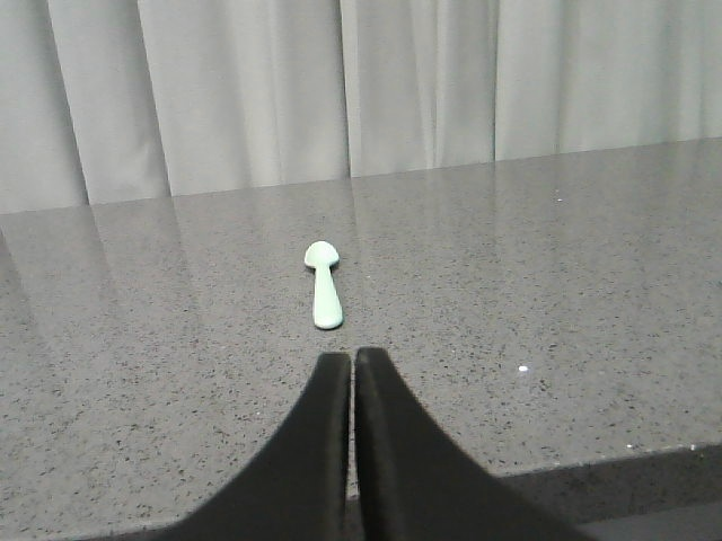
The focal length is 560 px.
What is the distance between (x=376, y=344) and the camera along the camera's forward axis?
1.264 feet

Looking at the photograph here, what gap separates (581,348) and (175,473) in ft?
0.825

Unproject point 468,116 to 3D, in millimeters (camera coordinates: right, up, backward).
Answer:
(184, 201, -857)

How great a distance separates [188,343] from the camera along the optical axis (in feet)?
1.350

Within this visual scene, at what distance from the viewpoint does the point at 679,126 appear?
0.902 m

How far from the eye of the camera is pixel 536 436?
0.942 ft

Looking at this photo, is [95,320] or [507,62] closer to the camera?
[95,320]

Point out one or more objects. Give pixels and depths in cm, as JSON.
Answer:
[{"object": "spoon", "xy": [325, 285], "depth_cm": 46.2}]

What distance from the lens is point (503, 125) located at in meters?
0.864

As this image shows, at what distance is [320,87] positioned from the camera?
82.3 cm

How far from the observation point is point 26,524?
262 millimetres

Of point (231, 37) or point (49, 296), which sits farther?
point (231, 37)

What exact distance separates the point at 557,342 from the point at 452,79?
0.555 m

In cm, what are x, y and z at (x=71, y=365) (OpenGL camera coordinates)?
(-19.4, -8.3, -39.7)

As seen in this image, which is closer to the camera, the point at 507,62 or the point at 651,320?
the point at 651,320

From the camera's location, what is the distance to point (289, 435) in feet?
0.273

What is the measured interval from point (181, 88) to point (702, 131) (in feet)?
2.672

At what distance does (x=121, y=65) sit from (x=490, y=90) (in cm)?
53.5
